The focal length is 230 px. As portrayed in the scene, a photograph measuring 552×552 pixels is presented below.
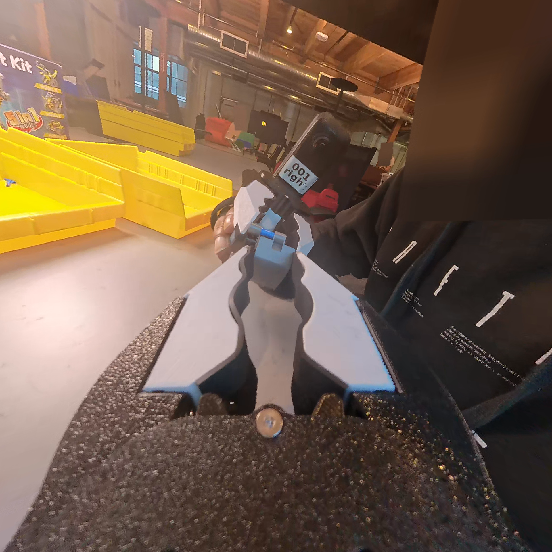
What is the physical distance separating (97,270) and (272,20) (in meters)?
6.343

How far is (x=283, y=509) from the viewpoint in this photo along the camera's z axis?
0.133 ft

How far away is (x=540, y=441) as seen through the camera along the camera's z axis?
134 mm

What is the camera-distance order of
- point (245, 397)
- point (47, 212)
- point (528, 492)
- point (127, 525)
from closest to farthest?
point (127, 525) → point (528, 492) → point (245, 397) → point (47, 212)

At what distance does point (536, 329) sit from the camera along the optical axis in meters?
0.153

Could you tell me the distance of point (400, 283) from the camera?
25.8 centimetres

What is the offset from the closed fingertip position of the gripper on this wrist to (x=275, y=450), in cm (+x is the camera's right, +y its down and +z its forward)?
(0.0, 5.1, -10.4)

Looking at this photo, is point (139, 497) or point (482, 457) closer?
point (139, 497)

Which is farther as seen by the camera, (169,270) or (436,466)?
(169,270)

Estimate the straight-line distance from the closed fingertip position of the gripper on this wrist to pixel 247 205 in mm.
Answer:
50

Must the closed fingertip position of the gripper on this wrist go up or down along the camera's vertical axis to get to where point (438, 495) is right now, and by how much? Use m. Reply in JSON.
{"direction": "down", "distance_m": 0.054}

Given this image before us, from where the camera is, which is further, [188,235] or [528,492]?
[188,235]

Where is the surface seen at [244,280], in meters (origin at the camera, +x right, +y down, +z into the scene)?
(-0.015, 0.002, 0.107)

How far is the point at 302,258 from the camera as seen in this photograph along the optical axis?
12.4 cm

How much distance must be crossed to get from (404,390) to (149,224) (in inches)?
19.77

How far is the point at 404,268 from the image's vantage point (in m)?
0.278

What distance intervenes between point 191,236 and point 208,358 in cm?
45.7

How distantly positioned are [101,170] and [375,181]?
4118mm

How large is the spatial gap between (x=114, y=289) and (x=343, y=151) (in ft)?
1.036

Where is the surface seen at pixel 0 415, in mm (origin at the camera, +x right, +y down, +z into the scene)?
(-192, 98, 162)

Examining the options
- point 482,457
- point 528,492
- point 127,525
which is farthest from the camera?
point 482,457

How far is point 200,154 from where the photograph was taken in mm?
1123

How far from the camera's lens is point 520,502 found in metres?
0.133

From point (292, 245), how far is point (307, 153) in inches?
5.02

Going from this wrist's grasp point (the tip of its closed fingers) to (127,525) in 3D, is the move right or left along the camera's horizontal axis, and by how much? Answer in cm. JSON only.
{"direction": "left", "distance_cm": 2.5}

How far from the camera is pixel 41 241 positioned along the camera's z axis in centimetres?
32.4

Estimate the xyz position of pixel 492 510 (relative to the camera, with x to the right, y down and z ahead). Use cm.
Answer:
(4.1, 4.4, 4.3)
